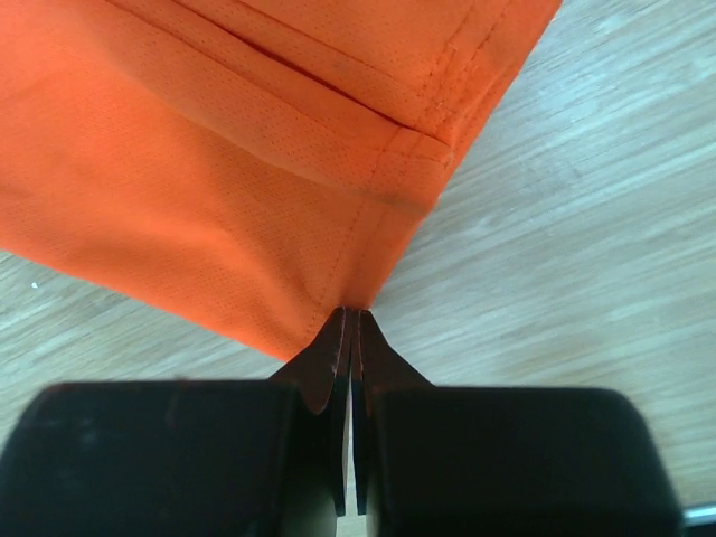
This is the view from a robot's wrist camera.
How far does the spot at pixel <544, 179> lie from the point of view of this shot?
5.1 in
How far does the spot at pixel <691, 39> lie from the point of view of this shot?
4.2 in
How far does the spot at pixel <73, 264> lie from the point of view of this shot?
6.1 in
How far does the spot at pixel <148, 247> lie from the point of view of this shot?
5.9 in
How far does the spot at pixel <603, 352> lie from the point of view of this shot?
6.2 in
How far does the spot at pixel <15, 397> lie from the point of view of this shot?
8.1 in
